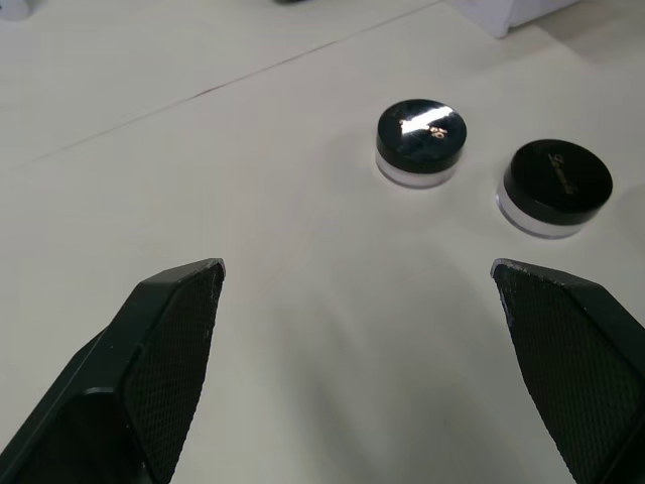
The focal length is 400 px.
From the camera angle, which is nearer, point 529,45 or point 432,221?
point 432,221

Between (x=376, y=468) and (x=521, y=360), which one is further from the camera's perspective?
(x=376, y=468)

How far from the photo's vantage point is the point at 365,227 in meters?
0.228

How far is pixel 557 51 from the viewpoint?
0.303 meters

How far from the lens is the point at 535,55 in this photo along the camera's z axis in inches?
11.96

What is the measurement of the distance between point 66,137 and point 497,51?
0.343m

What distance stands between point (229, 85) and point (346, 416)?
263 mm

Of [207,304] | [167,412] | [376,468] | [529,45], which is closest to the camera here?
[167,412]

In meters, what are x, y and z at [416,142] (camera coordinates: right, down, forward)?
(0.055, -0.056, 0.231)

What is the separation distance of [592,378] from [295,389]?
13.2 cm

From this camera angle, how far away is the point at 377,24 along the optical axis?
34.8 centimetres

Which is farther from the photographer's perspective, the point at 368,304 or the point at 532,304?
the point at 368,304

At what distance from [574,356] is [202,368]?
7.2cm

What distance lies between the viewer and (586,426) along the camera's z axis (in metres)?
0.066

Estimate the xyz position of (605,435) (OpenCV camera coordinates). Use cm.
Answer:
(4.5, 3.1, 6.2)

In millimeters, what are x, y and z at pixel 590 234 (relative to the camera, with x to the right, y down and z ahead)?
(148, -2, 215)

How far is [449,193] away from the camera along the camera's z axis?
0.238m

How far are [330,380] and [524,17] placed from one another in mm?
309

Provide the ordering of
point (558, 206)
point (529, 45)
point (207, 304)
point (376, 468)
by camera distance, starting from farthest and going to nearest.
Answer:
point (529, 45)
point (558, 206)
point (376, 468)
point (207, 304)

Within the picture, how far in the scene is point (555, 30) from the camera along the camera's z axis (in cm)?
31.9

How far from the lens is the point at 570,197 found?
201mm

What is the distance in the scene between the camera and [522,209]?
21.0 centimetres

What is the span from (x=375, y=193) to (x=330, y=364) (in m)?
0.108
